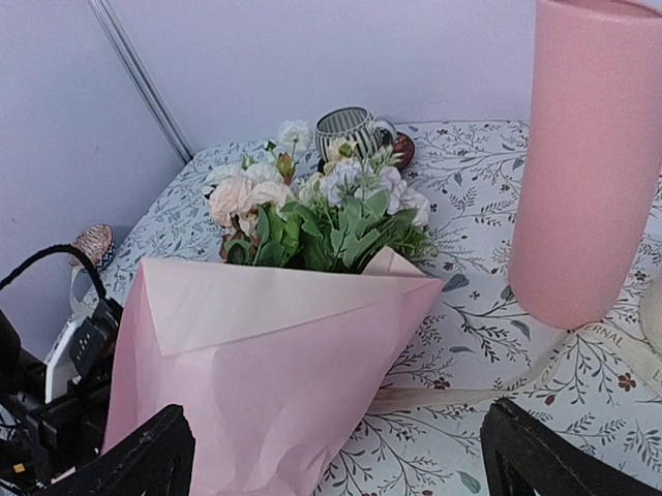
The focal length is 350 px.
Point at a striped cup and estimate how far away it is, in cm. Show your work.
Location: (353, 123)
Endpoints: (316, 136), (394, 128)
Apparent size = sqrt((394 - 316)**2 + (136 - 128)**2) = 78 px
Real size ~ 11.6 cm
Distance from the camera = focal length * real size / apparent size = 350 * 11.6 / 78 = 52.1 cm
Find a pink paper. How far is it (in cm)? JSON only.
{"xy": [274, 400], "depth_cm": 18.2}
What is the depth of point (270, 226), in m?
0.386
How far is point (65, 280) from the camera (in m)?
0.596
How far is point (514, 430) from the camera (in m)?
0.076
